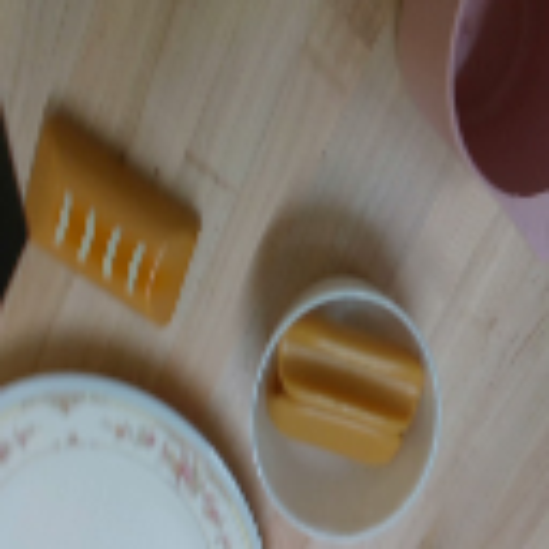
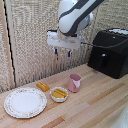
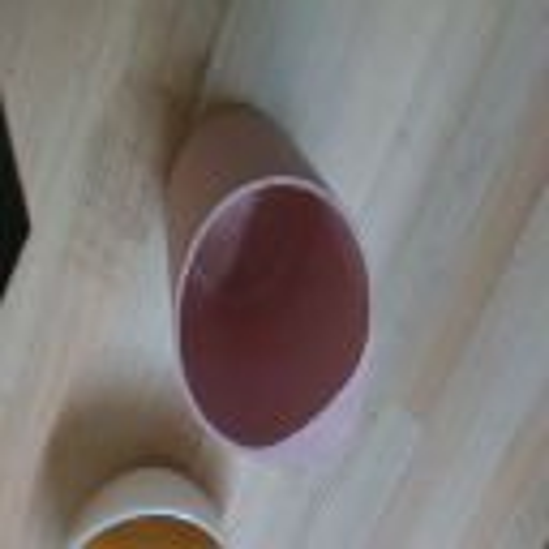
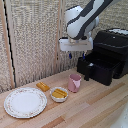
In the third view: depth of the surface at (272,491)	33 cm.
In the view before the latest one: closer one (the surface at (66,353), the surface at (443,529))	The surface at (66,353).
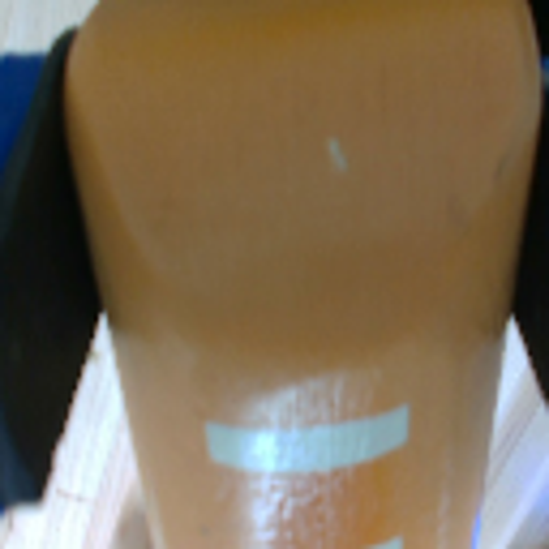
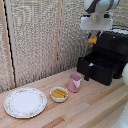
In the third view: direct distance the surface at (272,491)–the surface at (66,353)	14 cm.
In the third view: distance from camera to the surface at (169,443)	31 cm.
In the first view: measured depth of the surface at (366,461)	32 cm.
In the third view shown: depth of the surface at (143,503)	28 cm.
